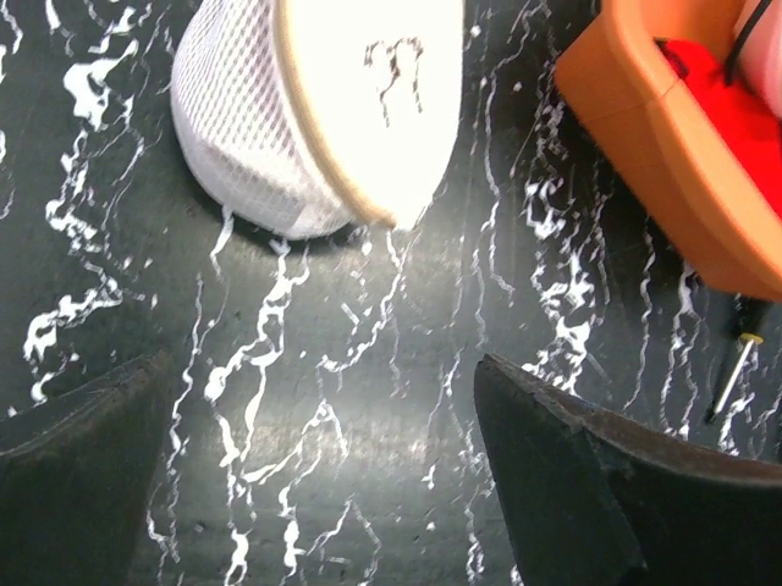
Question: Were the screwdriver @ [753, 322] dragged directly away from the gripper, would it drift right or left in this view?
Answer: right

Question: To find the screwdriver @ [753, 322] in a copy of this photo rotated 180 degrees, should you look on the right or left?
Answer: left

